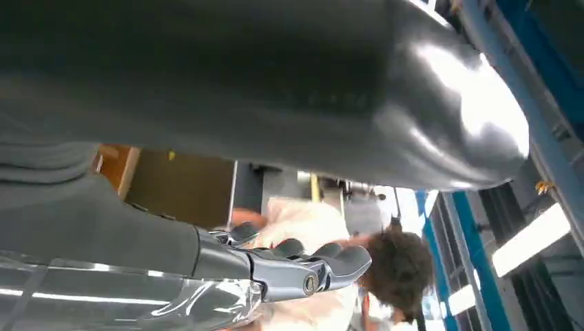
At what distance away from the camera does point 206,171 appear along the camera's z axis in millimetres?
400

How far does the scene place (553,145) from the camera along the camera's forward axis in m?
1.909

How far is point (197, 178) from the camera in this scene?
1.318ft

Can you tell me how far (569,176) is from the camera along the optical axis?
1.824 meters

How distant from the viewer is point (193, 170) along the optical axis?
1.357 feet

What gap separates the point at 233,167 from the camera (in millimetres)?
383

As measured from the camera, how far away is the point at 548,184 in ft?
6.135

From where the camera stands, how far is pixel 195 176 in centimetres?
40.5
